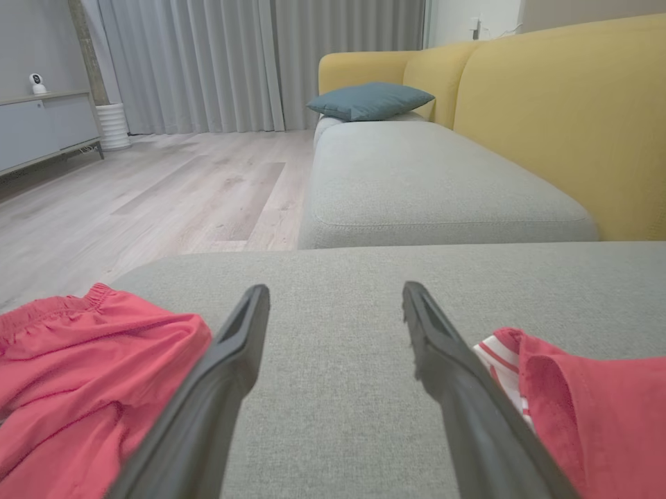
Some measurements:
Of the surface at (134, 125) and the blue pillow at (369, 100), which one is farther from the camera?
the surface at (134, 125)
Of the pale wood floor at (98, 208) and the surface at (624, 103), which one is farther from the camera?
the pale wood floor at (98, 208)
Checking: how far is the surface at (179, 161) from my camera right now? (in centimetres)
252.9 cm
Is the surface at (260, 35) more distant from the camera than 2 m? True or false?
true
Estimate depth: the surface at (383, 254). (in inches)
17.0 in
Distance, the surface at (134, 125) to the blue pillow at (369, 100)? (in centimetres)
309.5 cm
